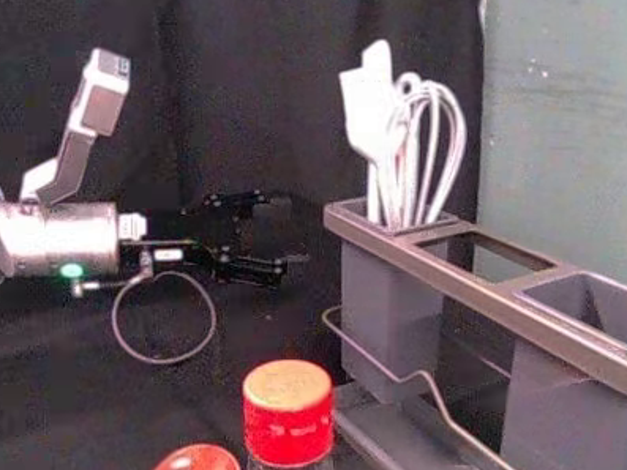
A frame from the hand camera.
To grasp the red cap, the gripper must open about 1.1 inches.
